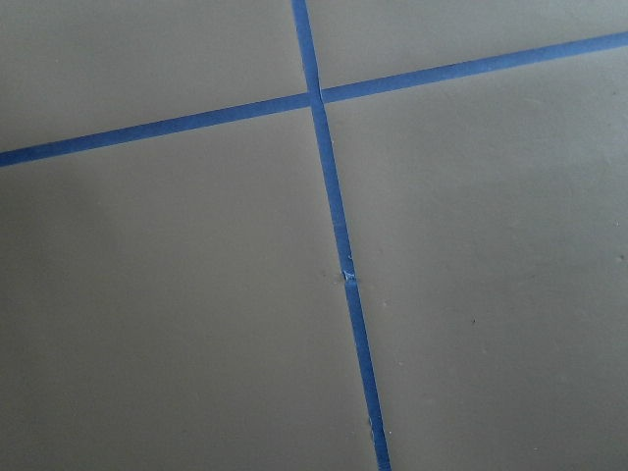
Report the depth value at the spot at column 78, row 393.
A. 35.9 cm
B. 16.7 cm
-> A
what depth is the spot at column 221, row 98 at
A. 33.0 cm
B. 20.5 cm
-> A
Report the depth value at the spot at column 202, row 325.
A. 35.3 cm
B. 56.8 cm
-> A
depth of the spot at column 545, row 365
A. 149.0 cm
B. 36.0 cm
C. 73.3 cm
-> B
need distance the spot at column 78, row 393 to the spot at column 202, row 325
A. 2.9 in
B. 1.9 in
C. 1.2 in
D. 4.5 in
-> D
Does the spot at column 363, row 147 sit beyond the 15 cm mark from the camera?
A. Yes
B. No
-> A
